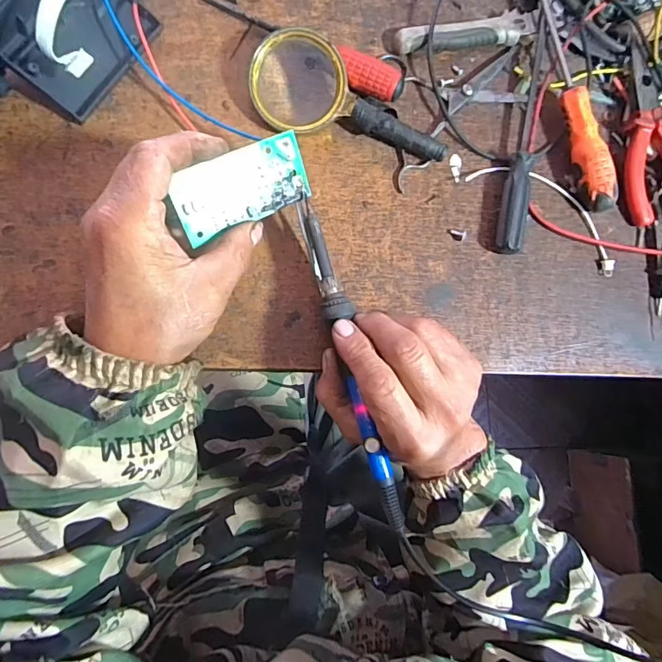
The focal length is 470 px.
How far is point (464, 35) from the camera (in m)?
0.362
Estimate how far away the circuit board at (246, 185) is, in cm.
28.7
